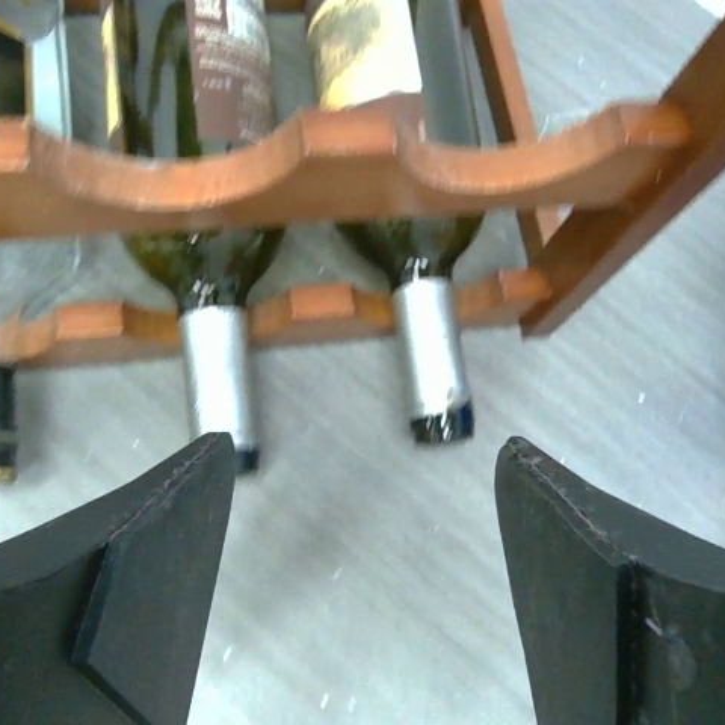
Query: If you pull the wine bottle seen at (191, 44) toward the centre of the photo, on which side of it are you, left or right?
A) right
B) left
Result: A) right
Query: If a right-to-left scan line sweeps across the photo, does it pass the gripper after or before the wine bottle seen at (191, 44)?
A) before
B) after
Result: A) before
